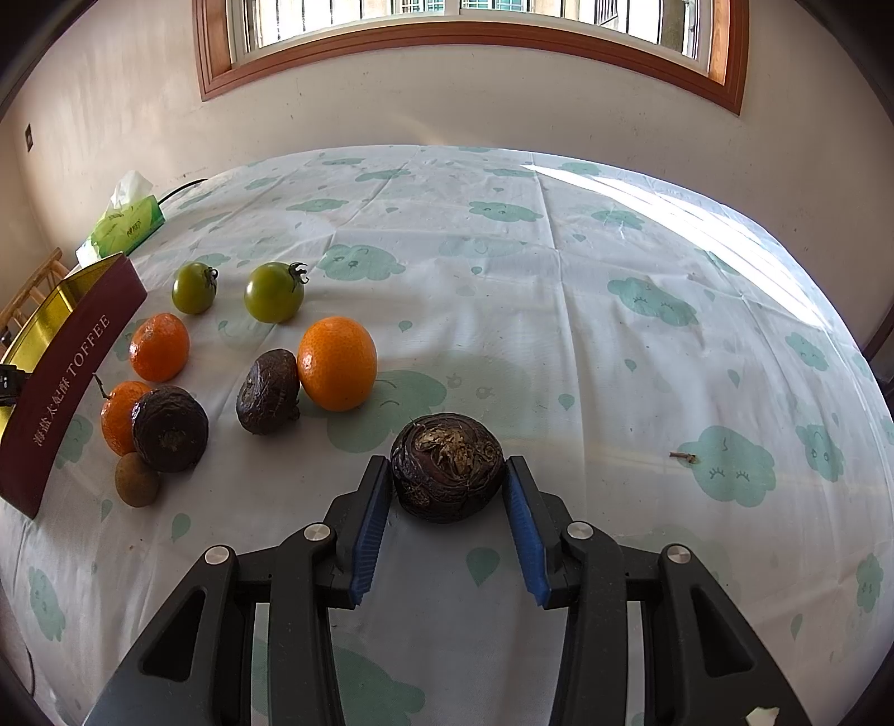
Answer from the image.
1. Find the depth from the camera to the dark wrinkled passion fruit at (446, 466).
About 0.105 m
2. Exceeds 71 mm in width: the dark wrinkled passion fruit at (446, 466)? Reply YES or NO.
NO
